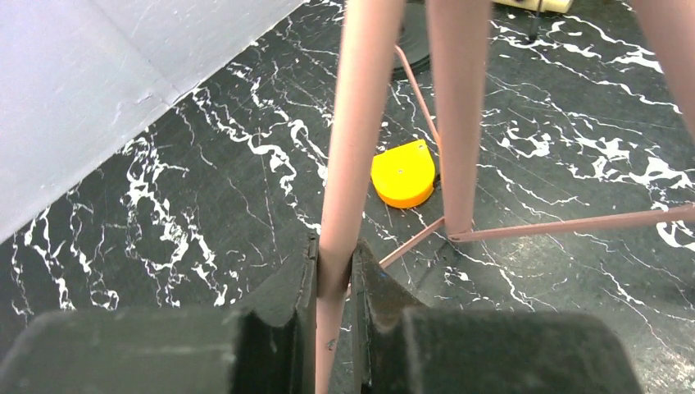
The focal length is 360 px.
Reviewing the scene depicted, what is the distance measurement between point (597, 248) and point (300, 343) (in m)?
0.279

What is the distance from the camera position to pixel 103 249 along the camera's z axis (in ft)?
1.321

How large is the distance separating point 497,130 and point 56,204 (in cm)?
54.1

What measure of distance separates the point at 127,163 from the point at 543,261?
482 millimetres

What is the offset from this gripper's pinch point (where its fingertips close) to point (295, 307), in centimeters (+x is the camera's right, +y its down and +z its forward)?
(-0.7, 0.5, -7.4)

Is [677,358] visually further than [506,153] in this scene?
No

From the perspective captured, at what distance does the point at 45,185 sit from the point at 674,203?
66.8cm

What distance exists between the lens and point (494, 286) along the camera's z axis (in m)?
0.271

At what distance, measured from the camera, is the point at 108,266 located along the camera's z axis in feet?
1.275

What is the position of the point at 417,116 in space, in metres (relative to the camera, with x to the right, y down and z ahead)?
(0.078, -0.086, 0.362)

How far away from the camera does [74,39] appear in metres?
0.386

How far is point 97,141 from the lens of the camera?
462mm

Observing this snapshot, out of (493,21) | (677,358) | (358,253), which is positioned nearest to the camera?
(358,253)

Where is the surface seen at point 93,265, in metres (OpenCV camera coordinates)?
(-0.279, 0.073, 0.396)

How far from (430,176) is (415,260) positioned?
0.073m

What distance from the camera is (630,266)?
0.251m

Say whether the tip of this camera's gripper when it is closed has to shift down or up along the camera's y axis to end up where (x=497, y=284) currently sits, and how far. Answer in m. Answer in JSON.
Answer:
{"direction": "down", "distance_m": 0.047}

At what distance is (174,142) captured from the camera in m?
0.451

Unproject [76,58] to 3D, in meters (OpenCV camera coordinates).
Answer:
(-0.300, -0.161, 0.397)

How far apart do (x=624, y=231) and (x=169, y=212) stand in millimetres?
429

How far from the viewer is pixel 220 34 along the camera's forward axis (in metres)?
0.471

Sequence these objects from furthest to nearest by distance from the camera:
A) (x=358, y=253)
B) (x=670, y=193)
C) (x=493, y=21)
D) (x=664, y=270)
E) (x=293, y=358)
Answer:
(x=493, y=21)
(x=670, y=193)
(x=664, y=270)
(x=358, y=253)
(x=293, y=358)

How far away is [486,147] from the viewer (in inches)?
12.80

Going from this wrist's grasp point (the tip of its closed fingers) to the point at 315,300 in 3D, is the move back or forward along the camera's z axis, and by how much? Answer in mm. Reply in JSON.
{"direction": "back", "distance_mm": 51}

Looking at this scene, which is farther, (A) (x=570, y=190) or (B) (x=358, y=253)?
(A) (x=570, y=190)

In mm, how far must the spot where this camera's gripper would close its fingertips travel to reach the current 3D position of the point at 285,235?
202

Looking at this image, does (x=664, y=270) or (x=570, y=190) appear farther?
(x=570, y=190)
